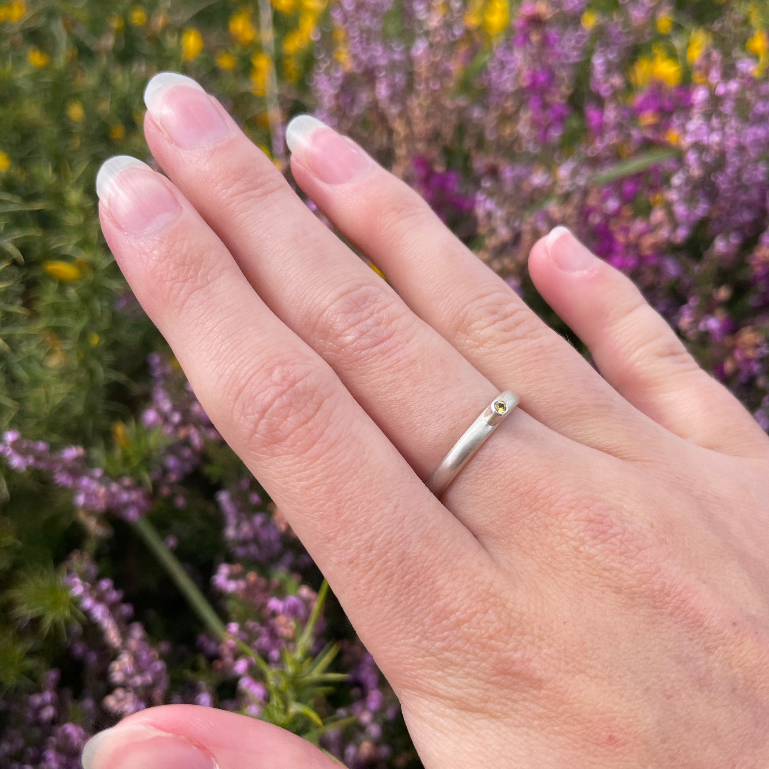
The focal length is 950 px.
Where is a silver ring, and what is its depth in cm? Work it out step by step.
Pixel: (471, 441)
Edges: (430, 490), (513, 392)
Span in the image = sqrt((513 - 430)^2 + (490 - 392)^2) = 128 px
True span: about 1.8 cm
Depth = focal length * true span / span in the image = 950 * 1.8 / 128 = 13.4 cm
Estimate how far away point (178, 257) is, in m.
0.138
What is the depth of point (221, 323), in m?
0.137
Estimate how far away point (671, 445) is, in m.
0.148
